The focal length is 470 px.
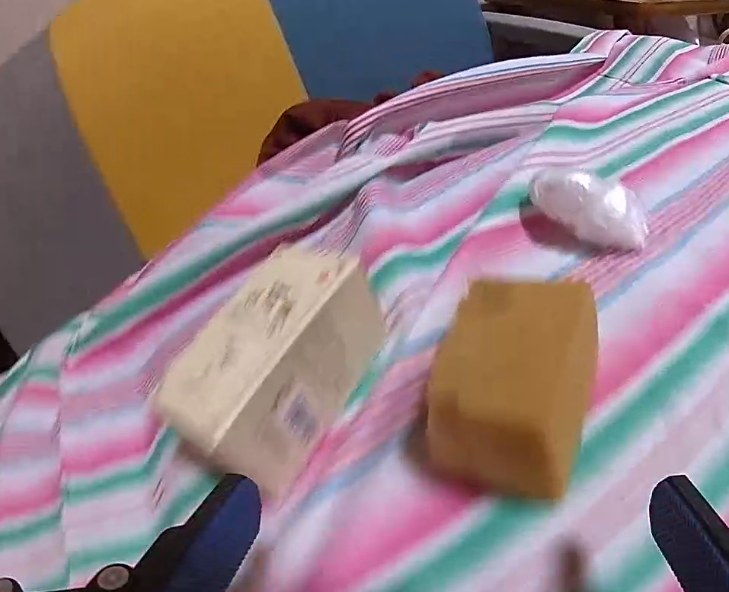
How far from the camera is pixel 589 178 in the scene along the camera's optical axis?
0.724 ft

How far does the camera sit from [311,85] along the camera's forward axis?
754 millimetres

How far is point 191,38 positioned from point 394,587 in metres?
0.817

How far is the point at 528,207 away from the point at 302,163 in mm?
198

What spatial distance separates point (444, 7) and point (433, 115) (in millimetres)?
552

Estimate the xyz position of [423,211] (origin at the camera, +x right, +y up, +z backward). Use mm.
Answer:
(37, 55, -298)

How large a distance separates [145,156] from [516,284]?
0.749m

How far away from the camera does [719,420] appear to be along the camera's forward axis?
140 millimetres

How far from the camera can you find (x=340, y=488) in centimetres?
16.4

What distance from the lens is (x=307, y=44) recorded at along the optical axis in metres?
0.724

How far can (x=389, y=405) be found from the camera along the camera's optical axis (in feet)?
0.594

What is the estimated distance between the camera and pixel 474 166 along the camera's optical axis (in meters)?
0.329

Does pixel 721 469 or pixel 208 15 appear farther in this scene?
pixel 208 15

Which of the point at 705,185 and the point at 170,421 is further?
the point at 705,185

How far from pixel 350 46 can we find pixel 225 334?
28.24 inches

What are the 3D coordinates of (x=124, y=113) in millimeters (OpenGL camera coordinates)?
(-422, 314, -685)

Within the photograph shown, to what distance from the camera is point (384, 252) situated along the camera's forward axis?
0.260m

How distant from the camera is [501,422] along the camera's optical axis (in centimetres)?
12.2

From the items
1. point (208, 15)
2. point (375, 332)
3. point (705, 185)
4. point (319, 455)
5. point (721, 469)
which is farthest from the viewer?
point (208, 15)

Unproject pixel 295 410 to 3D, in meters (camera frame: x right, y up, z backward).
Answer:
(-0.028, -0.044, -0.178)

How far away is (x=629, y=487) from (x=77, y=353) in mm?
358

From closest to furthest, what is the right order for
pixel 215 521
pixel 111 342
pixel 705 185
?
1. pixel 215 521
2. pixel 705 185
3. pixel 111 342

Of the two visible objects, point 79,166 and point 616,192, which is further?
point 79,166
